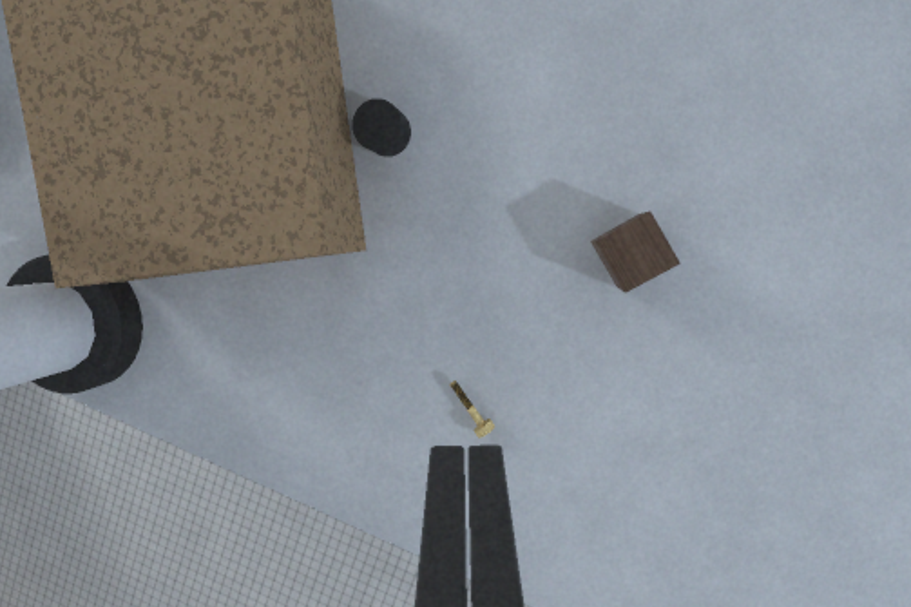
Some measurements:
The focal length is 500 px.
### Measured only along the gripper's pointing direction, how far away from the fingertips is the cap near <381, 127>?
~149 millimetres

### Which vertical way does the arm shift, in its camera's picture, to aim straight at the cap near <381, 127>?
up

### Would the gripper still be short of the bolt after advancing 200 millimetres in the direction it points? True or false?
false

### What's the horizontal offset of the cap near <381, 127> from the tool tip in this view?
left by 45 millimetres

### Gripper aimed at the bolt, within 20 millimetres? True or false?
false

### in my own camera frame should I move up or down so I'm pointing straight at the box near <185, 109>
up

